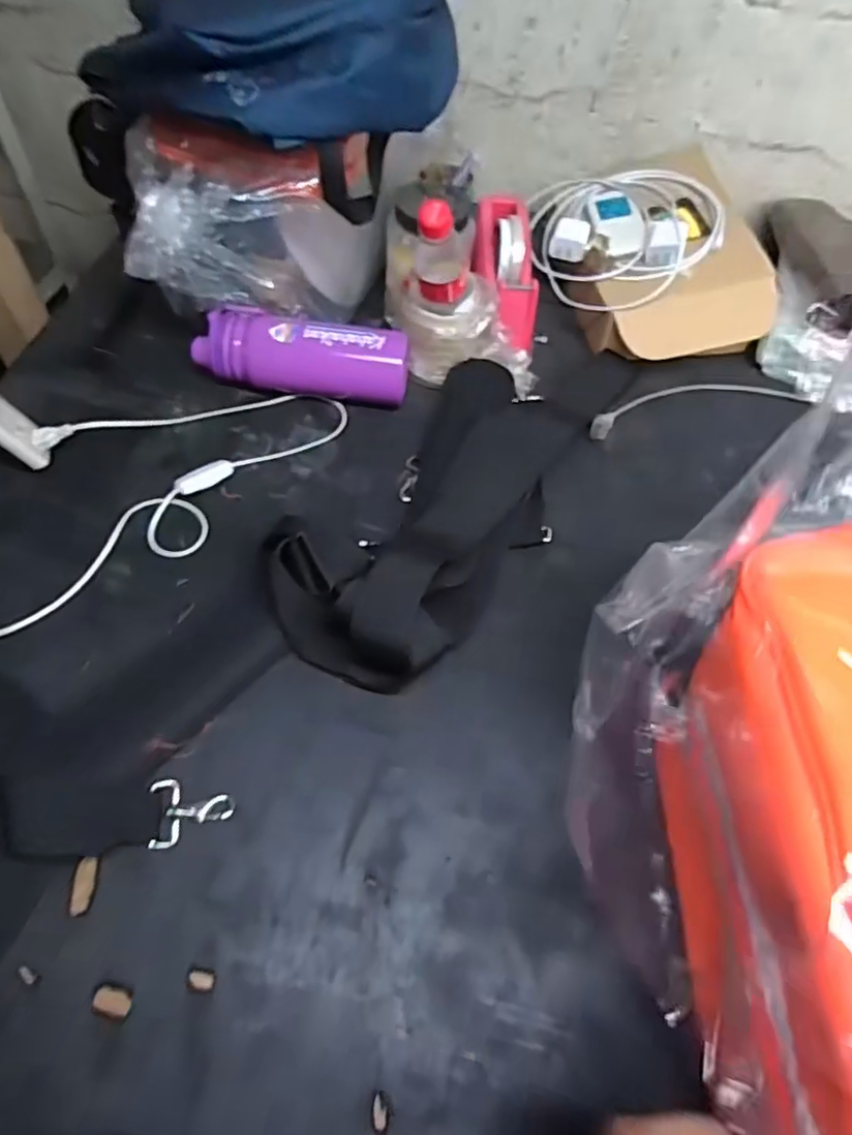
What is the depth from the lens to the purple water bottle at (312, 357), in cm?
71.7
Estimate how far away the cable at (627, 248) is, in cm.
83.5
